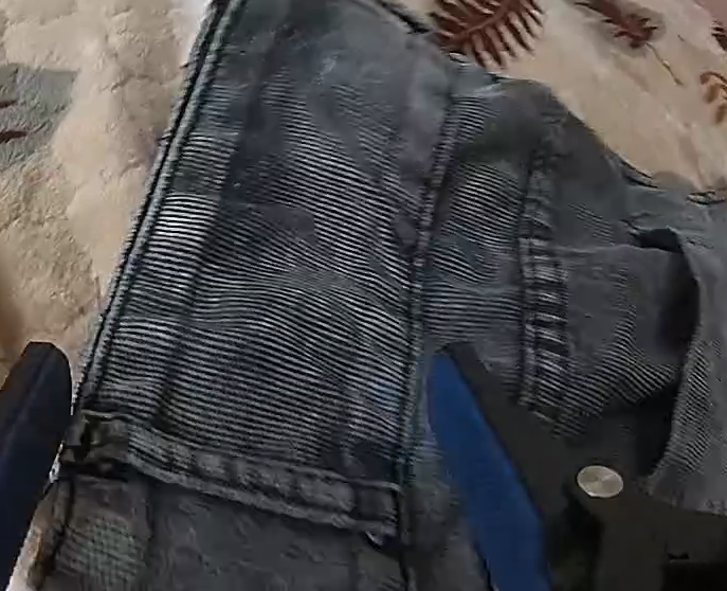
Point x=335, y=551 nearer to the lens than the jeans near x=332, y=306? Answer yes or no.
yes

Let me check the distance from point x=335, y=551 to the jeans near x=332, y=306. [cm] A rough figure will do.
That's roughly 5 centimeters.

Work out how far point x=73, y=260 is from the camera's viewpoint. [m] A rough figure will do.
Close to 0.14 meters.

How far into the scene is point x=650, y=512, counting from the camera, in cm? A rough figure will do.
Its depth is about 8 centimeters.

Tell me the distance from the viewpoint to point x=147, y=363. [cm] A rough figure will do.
It's about 12 centimeters away.

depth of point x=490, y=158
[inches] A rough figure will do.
7 inches from the camera.

